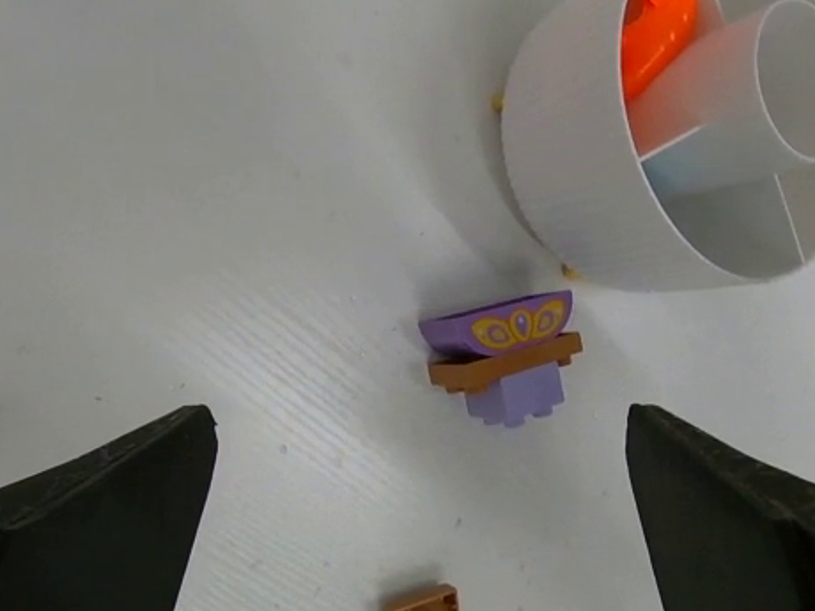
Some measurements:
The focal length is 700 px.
To centre the purple lego at [530, 392], which direction would be counterproductive to pan, left or right?
A: right
B: left
B
If the robot shifts sideways to the camera's right, does it go away from or toward the white divided dish at [711, 183]?
A: away from
B: toward
B
